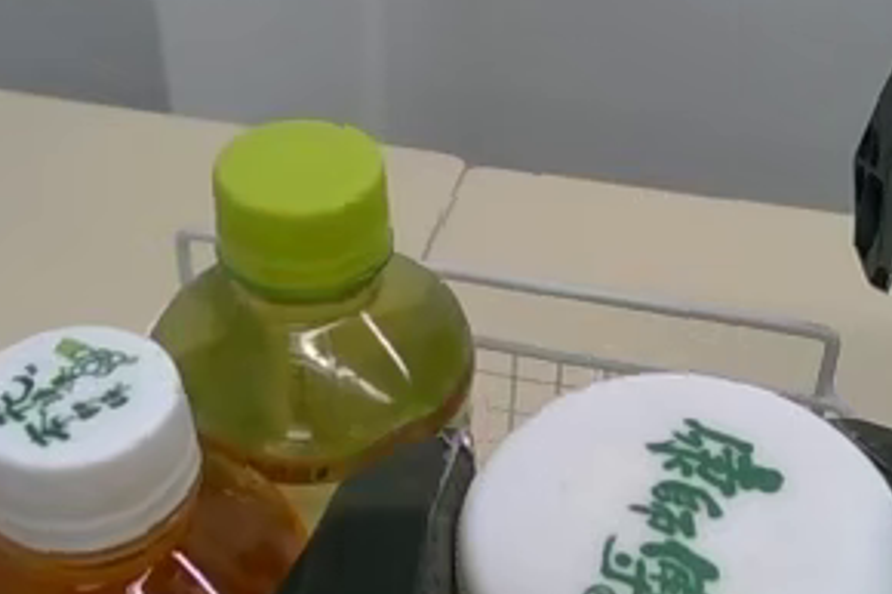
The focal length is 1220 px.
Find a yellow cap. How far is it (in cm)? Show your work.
Pixel: (299, 189)
Endpoints: (295, 120), (309, 298)
Size in the image = sqrt((309 - 295)^2 + (298 - 120)^2) = 179 px
Physical size ≈ 3.2 cm
Distance from the camera = focal length * physical size / size in the image = 1220 * 3.2 / 179 = 21.8 cm
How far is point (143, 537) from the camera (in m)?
0.170
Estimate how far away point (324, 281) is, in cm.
21.4
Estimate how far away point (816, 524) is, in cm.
7.9
